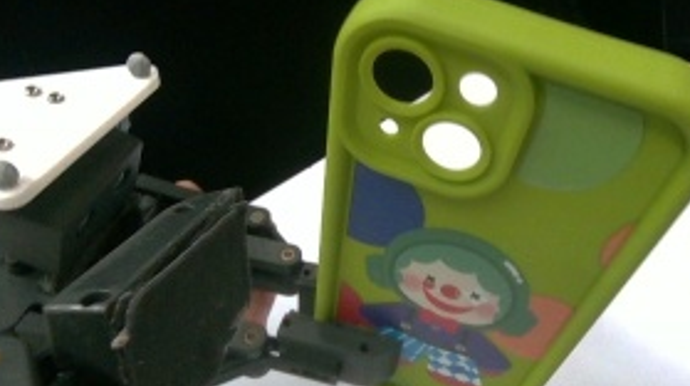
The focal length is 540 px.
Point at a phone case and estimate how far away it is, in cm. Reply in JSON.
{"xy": [523, 129], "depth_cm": 9.9}
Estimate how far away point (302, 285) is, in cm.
19.4
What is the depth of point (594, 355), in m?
0.290
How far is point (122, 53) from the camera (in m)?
0.954
